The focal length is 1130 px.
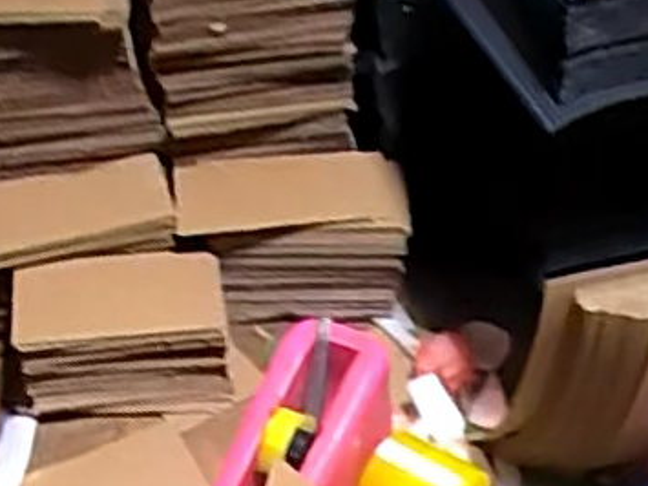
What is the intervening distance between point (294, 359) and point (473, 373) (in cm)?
15.7

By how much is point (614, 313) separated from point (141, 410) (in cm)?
34.8

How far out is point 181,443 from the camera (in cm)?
77.7

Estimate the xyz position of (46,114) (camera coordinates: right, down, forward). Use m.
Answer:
(-0.202, -0.093, 0.824)

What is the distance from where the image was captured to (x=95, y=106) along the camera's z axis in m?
0.843

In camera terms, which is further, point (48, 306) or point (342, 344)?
point (48, 306)

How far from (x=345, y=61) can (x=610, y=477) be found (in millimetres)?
354

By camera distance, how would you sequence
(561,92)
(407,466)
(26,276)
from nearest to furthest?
1. (561,92)
2. (407,466)
3. (26,276)

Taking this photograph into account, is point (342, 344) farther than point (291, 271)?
No

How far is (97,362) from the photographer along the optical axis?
2.516 feet

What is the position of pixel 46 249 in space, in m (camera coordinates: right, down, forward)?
(-0.198, 0.005, 0.802)

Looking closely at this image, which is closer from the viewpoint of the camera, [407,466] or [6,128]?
[407,466]

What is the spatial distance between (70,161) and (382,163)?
9.21 inches

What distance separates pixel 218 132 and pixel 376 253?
15.3cm

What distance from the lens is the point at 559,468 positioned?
2.385 feet

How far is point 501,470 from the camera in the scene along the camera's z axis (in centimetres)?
75.4

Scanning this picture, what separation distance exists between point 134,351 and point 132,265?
7.9cm

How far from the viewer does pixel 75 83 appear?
829mm

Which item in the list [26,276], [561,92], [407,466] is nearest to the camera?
[561,92]

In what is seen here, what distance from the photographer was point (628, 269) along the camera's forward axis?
1.964 feet

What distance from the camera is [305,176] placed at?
0.845 metres

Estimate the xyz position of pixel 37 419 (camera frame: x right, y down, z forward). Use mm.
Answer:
(-199, 122, 772)

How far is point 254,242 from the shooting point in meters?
0.812
